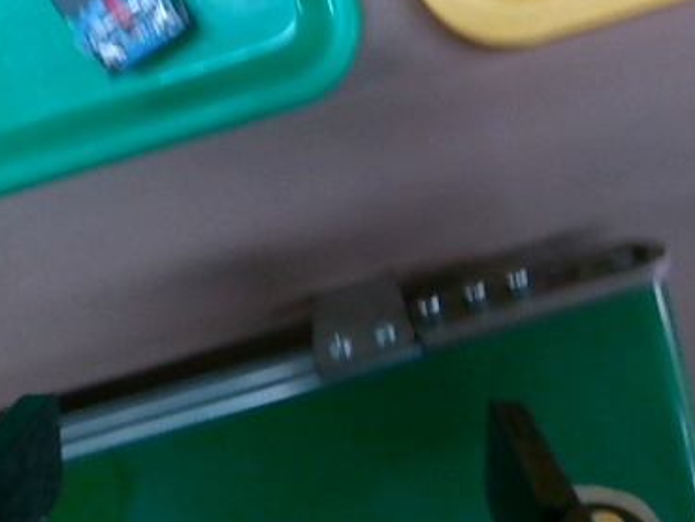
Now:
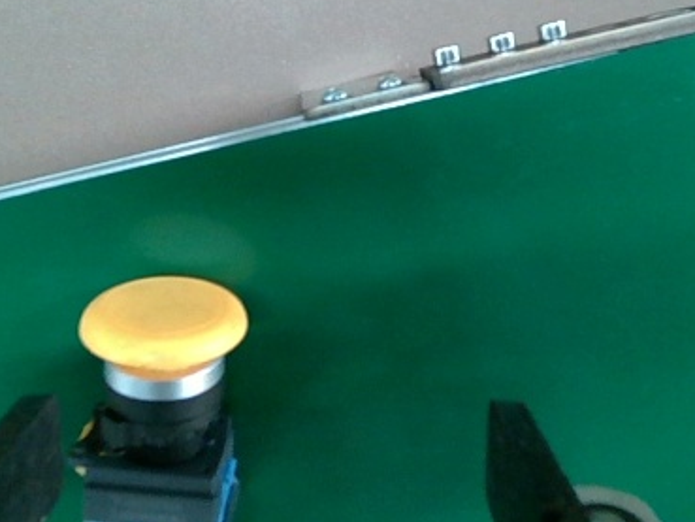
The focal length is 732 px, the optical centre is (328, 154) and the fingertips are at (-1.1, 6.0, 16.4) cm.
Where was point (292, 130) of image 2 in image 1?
[309, 391]
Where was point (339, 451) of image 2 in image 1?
out of view
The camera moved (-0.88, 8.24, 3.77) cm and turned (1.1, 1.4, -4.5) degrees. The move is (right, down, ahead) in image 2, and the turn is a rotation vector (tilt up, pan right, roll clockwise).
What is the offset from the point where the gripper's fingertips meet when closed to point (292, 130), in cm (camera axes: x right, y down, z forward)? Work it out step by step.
In image 1: (309, 391)
Lens distortion: small
With the camera's turn undone = (309, 391) rotated by (-1.1, -1.4, 4.5) degrees = (272, 404)
Disparity in y = 404 − 130 = 274 px
Pixels from centre = 404 − 154 = 250 px
Depth = (focal length × move down − pixels from centre × move ahead) ÷ disparity = (732 × 8.24 − 250 × 3.77) ÷ 274 = (6031.68 − 942.5) ÷ 274 = 5089.18 ÷ 274 = 18.6 cm
Right of the camera = (x − centre x) × depth ÷ focal length = (292 − 328) × 18.6 ÷ 732 = -0.9 cm
Down from the camera = (y − centre y) × depth ÷ focal length = (130 − 154) × 18.6 ÷ 732 = -0.6 cm
Offset = (right, down, depth) − fingertips = (-0.9, -0.6, 18.6) − (-1.1, 6.0, 16.4) = (0.2, -6.6, 2.2) cm
Is that point where the fingertips would close? no
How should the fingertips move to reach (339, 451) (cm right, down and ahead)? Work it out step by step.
In image 1: out of view, so can't triangulate
Estimated depth ≈ 20.1 cm
Right of the camera = (x − centre x) × depth ÷ focal length = (339 − 328) × 20.1 ÷ 732 = 0.3 cm
Down from the camera = (y − centre y) × depth ÷ focal length = (451 − 154) × 20.1 ÷ 732 = 8.2 cm
Offset = (right, down, depth) − fingertips = (0.3, 8.2, 20.1) − (-1.1, 6.0, 16.4) = (1.4, 2.2, 3.7) cm
Is that point where the fingertips would close? no
